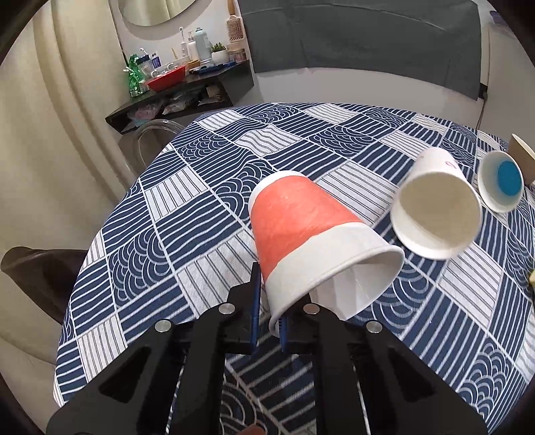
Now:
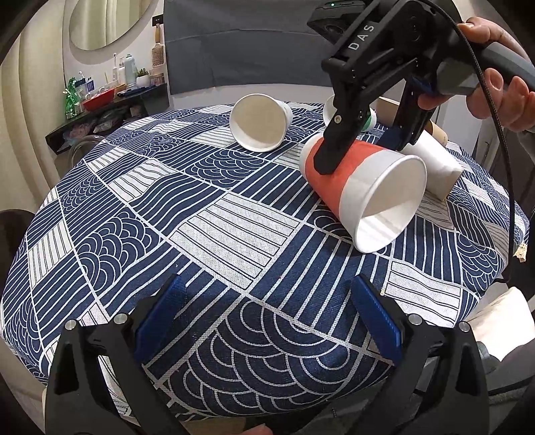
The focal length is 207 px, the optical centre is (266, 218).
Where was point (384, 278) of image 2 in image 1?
out of view
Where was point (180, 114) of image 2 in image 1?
[277, 113]
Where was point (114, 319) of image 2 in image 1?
on the gripper
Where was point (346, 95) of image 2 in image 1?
moved
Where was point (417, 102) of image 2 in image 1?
out of view
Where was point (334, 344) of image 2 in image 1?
out of view
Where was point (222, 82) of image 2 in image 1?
[316, 63]
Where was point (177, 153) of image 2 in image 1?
hidden
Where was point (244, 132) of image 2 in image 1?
[408, 218]
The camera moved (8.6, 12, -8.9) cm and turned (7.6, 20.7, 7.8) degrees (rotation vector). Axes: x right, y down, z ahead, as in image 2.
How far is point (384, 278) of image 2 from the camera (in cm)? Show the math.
Match in image 1: out of view, so can't triangulate
Estimated depth ≈ 11.9 cm
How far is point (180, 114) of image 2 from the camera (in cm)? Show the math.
Match in image 1: (277, 113)
Lens distortion: too large to triangulate
Estimated depth ≈ 42.9 cm
